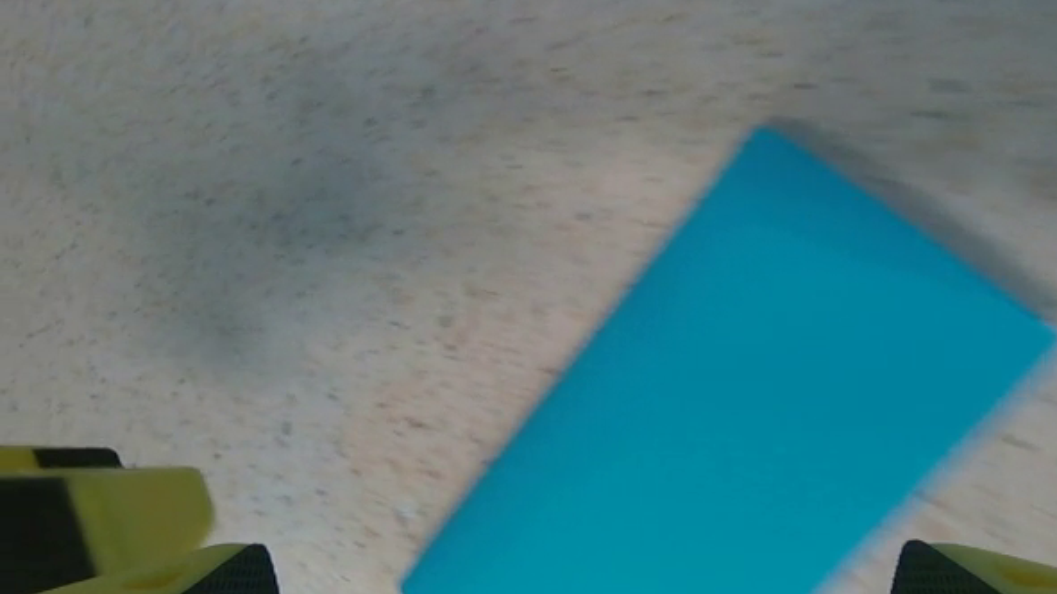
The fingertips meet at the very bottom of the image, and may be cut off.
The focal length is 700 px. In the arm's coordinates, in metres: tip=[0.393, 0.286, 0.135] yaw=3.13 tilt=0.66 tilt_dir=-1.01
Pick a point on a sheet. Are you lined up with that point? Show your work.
Sheet: pixel (734, 473)
Going straight down, the gripper lands at: (746, 466)
Error right in the image ≈ -0.003 m
Error up in the image ≈ -0.002 m
Image right, in the arm's axes = (cos(yaw), sin(yaw)) = (cos(3.13), sin(3.13)) = (-1.000, 0.012)
Image up, in the arm's axes = (-sin(yaw), cos(yaw)) = (-0.012, -1.000)
Move = error right * image right + error up * image up = -0.003 * (-1.000, 0.012) + (-0.002) * (-0.012, -1.000) = (0.003, 0.002) m
Target = tip + move = (0.393, 0.286) + (0.003, 0.002) = (0.396, 0.288) m
Distance to move = sqrt(0.003^2 + 0.002^2) = 0.004 m
Lined up (within 0.02 m)? 0.004 < 0.02, so yes
